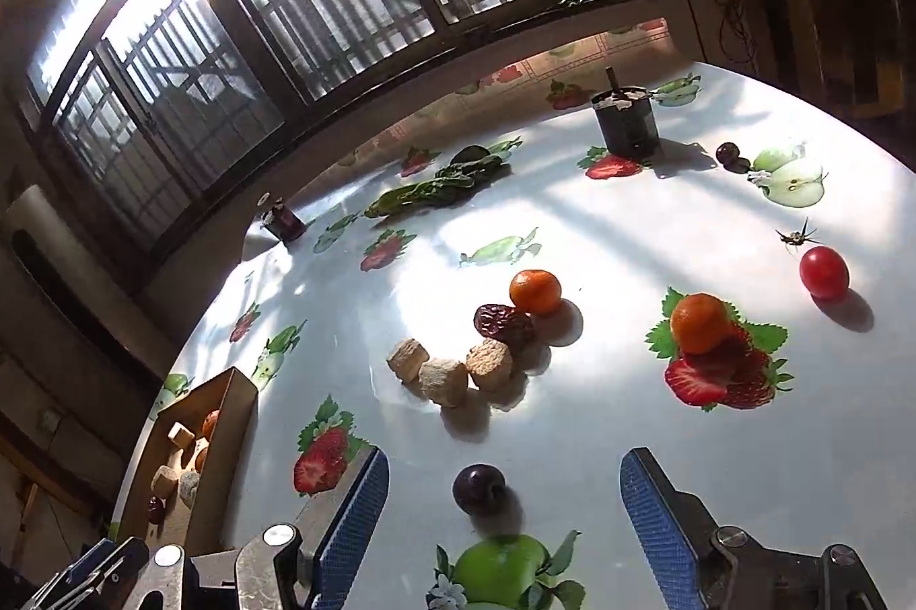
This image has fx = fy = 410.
Q1. Determine whether the beige chunk seen at (488, 362) is wider than 2 inches.
A1. nope

Q2. Estimate the true distance between the tangerine seen at (701, 326) and the dark cup seen at (626, 120). (in inches)
A2. approx 10.1 inches

Q3. Along the viewing direction, how far away is the beige chunk seen at (488, 362)? (in inches)
A3. Roughly 9.6 inches.

Q4. Which object has the greater depth, the red cherry tomato seen at (824, 275) or the dark cup seen at (626, 120)?
A4. I think the dark cup.

